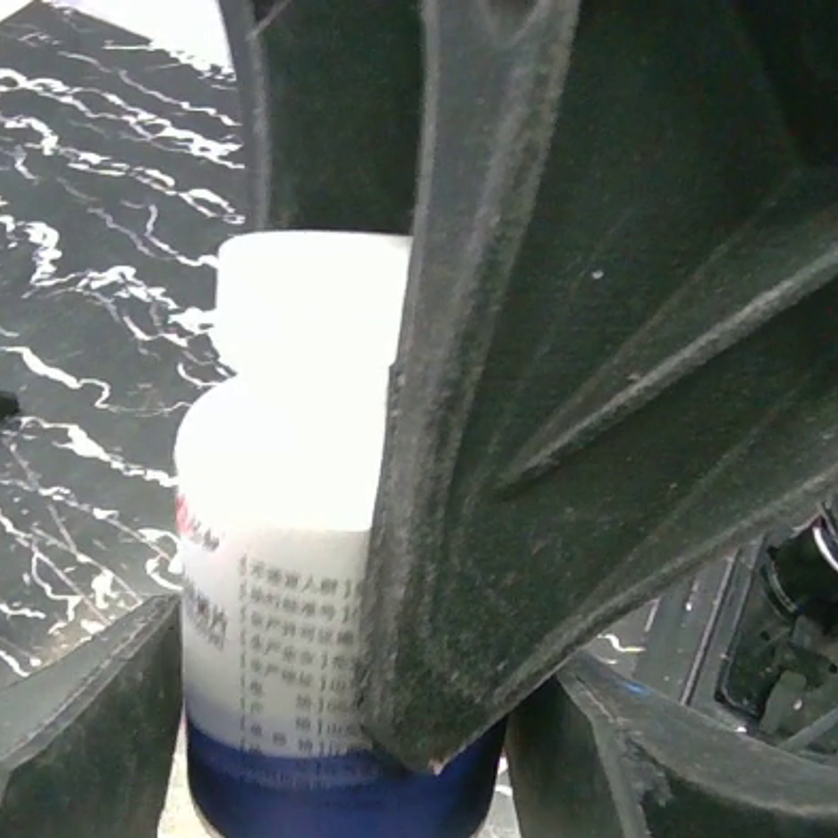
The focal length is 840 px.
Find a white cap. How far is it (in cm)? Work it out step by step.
Location: (309, 298)
Edges: (309, 368), (313, 232)
Span in pixels = sqrt((313 - 309)^2 + (368 - 232)^2) = 136 px
True span: about 1.6 cm
Distance = focal length * true span / span in pixels = 840 * 1.6 / 136 = 9.9 cm
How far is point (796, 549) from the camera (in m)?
0.474
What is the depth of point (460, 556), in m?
0.086
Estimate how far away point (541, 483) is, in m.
0.086
